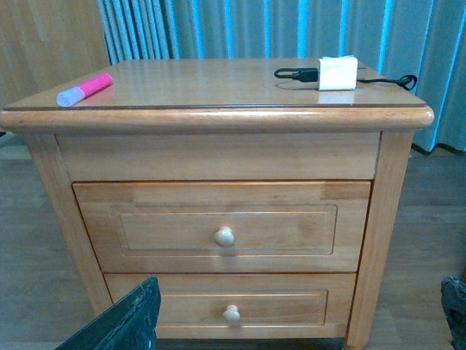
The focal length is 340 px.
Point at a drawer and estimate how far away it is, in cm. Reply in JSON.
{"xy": [148, 228], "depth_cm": 45.2}
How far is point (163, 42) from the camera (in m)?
1.204
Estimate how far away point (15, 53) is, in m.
1.249
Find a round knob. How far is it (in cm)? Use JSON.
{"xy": [225, 238], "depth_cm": 43.9}
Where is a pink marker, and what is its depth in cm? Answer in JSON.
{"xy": [75, 94], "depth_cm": 38.3}
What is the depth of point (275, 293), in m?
0.518
